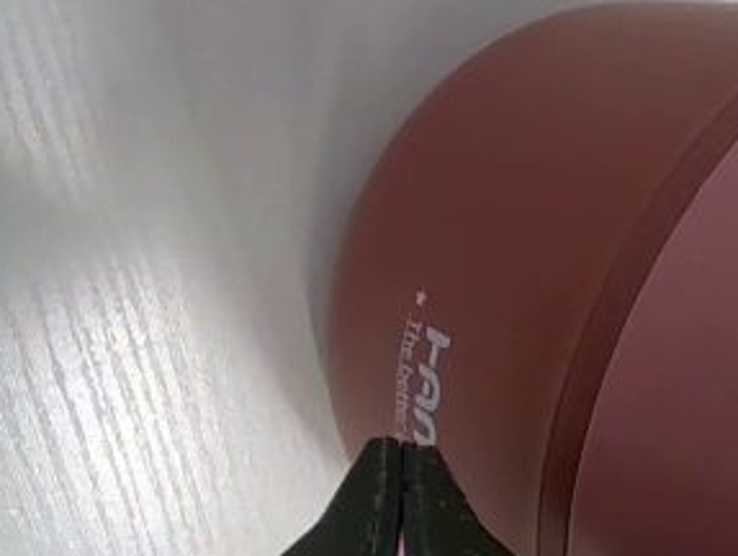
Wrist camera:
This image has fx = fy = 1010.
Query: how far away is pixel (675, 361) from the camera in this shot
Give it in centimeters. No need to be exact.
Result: Around 13 cm
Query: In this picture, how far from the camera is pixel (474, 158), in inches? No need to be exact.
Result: Around 8 in
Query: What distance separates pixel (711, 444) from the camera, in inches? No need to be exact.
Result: Around 5 in
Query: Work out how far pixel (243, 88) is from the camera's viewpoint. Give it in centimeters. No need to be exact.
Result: Around 20 cm
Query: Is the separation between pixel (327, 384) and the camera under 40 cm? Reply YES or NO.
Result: YES
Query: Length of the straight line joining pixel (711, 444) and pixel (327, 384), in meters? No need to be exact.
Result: Around 0.12 m
